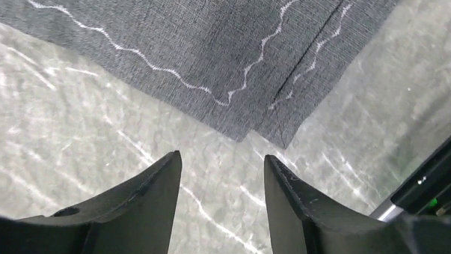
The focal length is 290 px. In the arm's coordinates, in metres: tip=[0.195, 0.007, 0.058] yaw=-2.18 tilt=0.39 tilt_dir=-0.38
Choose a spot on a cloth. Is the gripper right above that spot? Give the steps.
Cloth: pixel (238, 34)
Going straight down, the gripper lands at: (233, 115)
Offset right in the picture ≈ 0.004 m
Offset up in the picture ≈ 0.053 m
Picture right, in the arm's axes = (cos(yaw), sin(yaw)) = (cos(-2.18), sin(-2.18)) = (-0.572, -0.820)
Picture up, in the arm's axes = (-sin(yaw), cos(yaw)) = (0.820, -0.572)
Move = offset right · picture right + offset up · picture up = 0.004 · (-0.572, -0.820) + 0.053 · (0.820, -0.572) = (0.041, -0.034) m
Goal = tip + move = (0.195, 0.007) + (0.041, -0.034) = (0.236, -0.027) m
Length of the move = √(0.041² + (-0.034)²) = 0.053 m
Lined up (within 0.02 m)? 0.053 ≥ 0.02, so no
